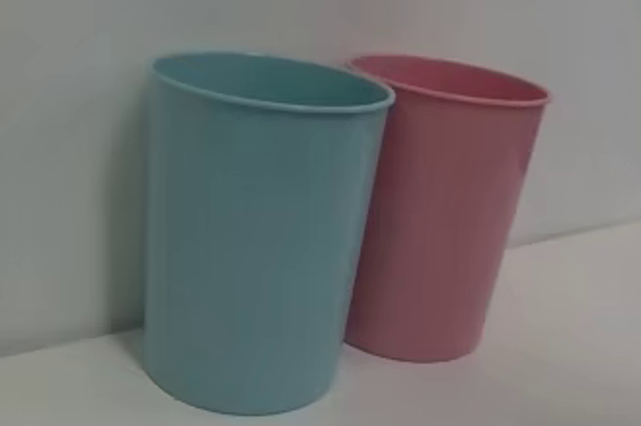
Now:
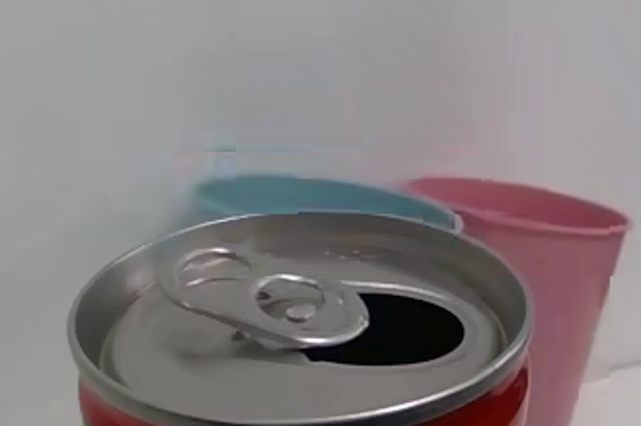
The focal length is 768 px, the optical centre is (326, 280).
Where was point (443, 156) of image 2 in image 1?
[381, 35]
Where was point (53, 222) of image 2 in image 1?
[14, 100]
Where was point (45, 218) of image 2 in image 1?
[6, 97]
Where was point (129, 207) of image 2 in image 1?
[84, 85]
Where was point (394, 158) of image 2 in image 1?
[334, 37]
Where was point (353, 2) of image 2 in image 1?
out of view
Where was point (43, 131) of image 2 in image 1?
out of view
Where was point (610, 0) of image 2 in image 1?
out of view
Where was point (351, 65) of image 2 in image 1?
out of view
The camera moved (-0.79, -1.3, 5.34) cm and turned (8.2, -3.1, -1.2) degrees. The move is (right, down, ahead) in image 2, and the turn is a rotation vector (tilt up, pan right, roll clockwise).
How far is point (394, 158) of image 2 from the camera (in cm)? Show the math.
Same point in image 1: (334, 37)
Lens distortion: small
Without the rotation = (334, 37) rotated by (-8.2, 3.1, 1.2) degrees = (379, 154)
Shift in x = 379 - 394 = -15 px
Pixels from centre = 379 - 326 = 53 px
Depth = (focal length * move right - pixels from centre * move ahead) / shift = (768 * (-0.79) - 53 * 5.34) / (-15) = (-606.72 - 283.02) / (-15) = -889.74 / (-15) = 59.3 cm
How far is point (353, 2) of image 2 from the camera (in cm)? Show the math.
Same point in image 1: out of view, so can't triangulate
Depth by eye: about 52.5 cm
